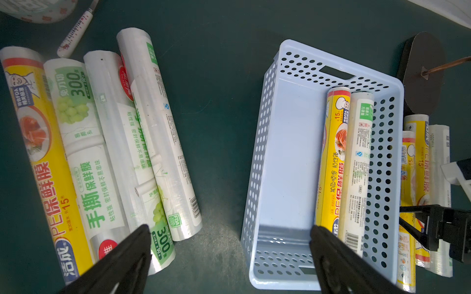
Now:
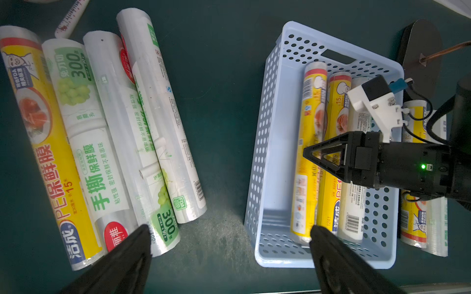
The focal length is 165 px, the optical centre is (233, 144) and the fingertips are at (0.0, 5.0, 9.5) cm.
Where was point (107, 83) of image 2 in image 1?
[105, 101]
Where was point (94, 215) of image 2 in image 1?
[89, 232]
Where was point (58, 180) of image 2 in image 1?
[55, 197]
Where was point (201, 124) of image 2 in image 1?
[199, 140]
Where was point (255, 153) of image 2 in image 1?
[252, 169]
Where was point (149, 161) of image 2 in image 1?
[145, 178]
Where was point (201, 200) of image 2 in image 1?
[197, 218]
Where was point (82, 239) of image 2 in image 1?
[76, 256]
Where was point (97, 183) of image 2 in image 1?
[93, 201]
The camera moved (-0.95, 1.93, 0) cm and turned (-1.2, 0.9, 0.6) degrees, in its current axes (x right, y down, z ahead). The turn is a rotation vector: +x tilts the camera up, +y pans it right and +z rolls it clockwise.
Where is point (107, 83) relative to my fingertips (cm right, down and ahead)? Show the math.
Match in image 1: (105, 101)
Lens distortion: small
With the camera's turn undone = (105, 101) rotated by (1.2, -0.9, -0.6) degrees = (100, 98)
Disparity in y = 98 - 83 = 15 px
Pixels from centre = 98 - 144 = -46 px
Depth = (focal length * move down - pixels from centre * move ahead) / disparity = (165 * 1.93 - (-46) * 0) / 15 = (318.45 - 0) / 15 = 318.45 / 15 = 21.2 cm
Right of the camera ≈ -16.3 cm
Down from the camera ≈ -7.3 cm
From the fingertips = (right, down, depth) - fingertips = (-16.3, -7.3, 21.2) - (0.0, 5.0, 9.5) = (-16.3, -12.3, 11.7) cm
Would closing now pinch that exact spot? no
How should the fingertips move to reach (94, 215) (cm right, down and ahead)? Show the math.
Match in image 1: (89, 232)
Lens distortion: small
With the camera's turn undone = (89, 232) rotated by (1.2, -0.9, -0.6) degrees = (87, 230)
Disparity in y = 230 - 215 = 15 px
Pixels from centre = 230 - 144 = 86 px
Depth = (focal length * move down - pixels from centre * move ahead) / disparity = (165 * 1.93 - 86 * 0) / 15 = (318.45 - 0) / 15 = 318.45 / 15 = 21.2 cm
Right of the camera ≈ -18.0 cm
Down from the camera ≈ 8.6 cm
From the fingertips = (right, down, depth) - fingertips = (-18.0, 8.6, 21.2) - (0.0, 5.0, 9.5) = (-18.0, 3.6, 11.7) cm
Would closing now pinch that exact spot? no
